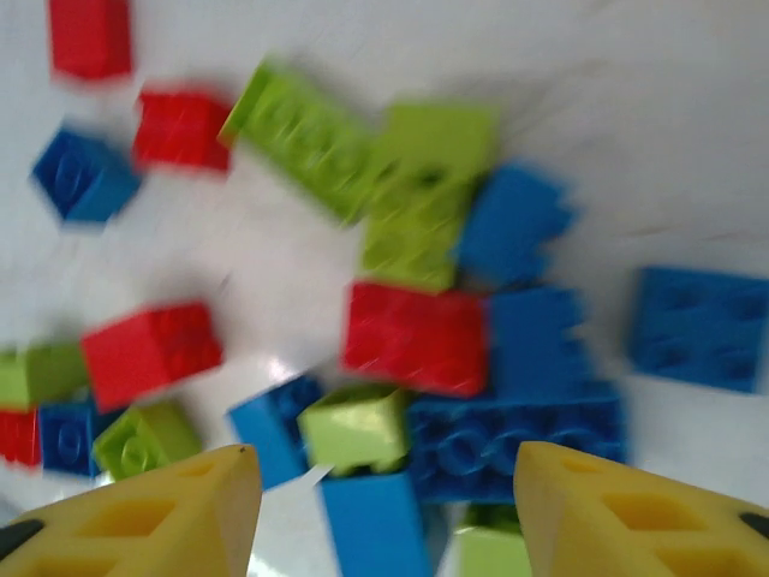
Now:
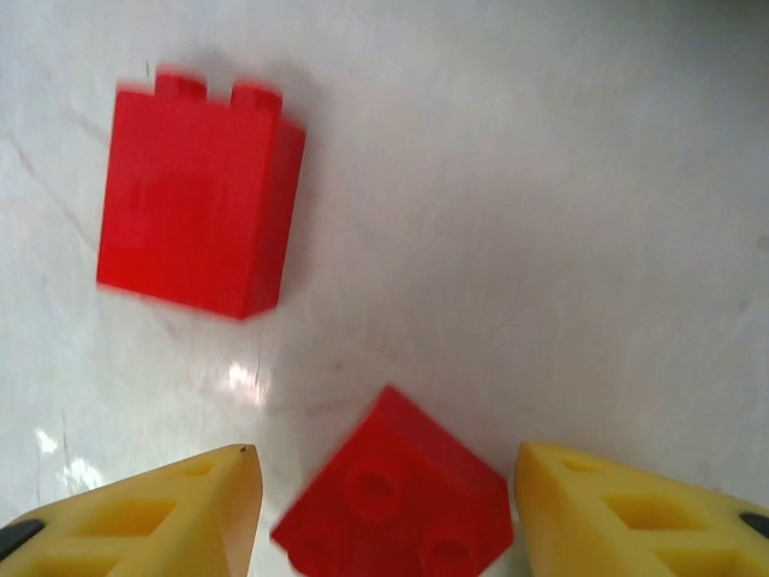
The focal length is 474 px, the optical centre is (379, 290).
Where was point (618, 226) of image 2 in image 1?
out of view
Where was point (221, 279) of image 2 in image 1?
[94, 53]
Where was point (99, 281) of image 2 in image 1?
[53, 77]
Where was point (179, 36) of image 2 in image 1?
out of view
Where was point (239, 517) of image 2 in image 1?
on the gripper
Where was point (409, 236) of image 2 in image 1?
[175, 22]
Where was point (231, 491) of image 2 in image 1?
on the gripper
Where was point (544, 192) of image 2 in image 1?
out of view
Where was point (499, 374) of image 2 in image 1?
[222, 68]
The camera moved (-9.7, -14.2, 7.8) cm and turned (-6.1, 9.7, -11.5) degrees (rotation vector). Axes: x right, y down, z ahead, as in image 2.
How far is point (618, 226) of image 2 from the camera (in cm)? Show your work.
Match in image 1: out of view, so can't triangulate
Estimated depth ≈ 8.5 cm
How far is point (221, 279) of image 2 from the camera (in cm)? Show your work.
Match in image 1: (94, 53)
Lens distortion: small
Corrected for the turn = (94, 53) rotated by (6.1, -9.7, 11.5) degrees = (17, -123)
Disparity in y = -123 - 279 = -402 px
Pixels from centre = -123 - 290 = -413 px
Depth = (focal length · move down - pixels from centre · move ahead) / disparity = (474 · (-14.2) - (-413) · 7.8) / (-402) = (-6730.8 - (-3221.4)) / (-402) = -3509.4 / (-402) = 8.7 cm
